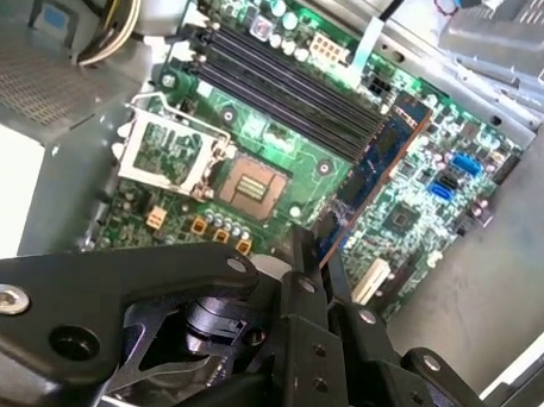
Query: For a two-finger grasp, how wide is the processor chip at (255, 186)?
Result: 3.9 centimeters
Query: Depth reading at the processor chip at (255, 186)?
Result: 34.1 centimeters
